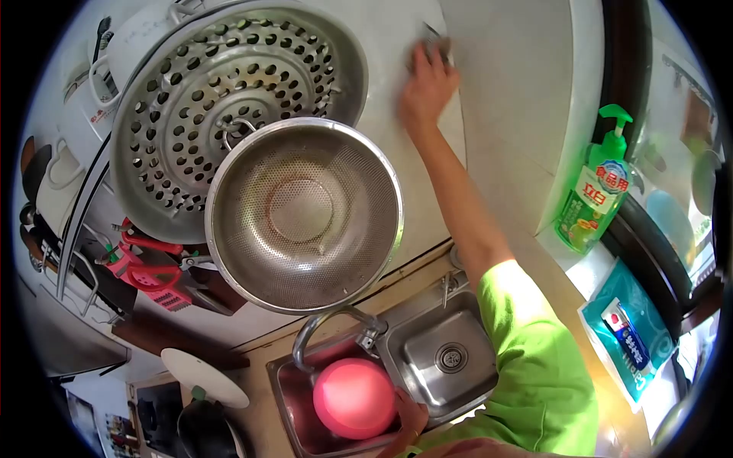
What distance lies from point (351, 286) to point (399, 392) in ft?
1.46

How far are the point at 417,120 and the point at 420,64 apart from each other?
0.277 feet

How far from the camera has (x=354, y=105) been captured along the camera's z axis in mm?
223

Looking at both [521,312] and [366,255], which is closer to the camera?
[521,312]

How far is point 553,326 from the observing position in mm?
153

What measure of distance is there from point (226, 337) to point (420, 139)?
736 millimetres

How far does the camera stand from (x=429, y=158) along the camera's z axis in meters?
0.32

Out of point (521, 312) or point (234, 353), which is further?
point (234, 353)

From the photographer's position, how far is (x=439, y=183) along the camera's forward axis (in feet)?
1.04

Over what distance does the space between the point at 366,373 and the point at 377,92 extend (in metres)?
0.76

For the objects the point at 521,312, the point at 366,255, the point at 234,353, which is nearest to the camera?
the point at 521,312

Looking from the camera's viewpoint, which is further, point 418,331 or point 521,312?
point 418,331

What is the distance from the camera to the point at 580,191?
239mm

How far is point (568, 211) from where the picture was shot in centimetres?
28.4

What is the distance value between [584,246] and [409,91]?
0.39 metres

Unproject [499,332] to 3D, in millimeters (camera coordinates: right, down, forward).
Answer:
(131, 115, 199)

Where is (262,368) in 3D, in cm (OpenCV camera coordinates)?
(-35.9, 47.7, 59.6)

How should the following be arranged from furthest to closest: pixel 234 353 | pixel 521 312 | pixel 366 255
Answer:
pixel 234 353
pixel 366 255
pixel 521 312

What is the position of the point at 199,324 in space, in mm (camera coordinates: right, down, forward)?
(-508, 302, 503)

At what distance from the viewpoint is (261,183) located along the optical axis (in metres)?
0.24

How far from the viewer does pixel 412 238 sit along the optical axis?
591 mm

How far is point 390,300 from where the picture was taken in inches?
25.32

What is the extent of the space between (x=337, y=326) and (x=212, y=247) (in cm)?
54.3
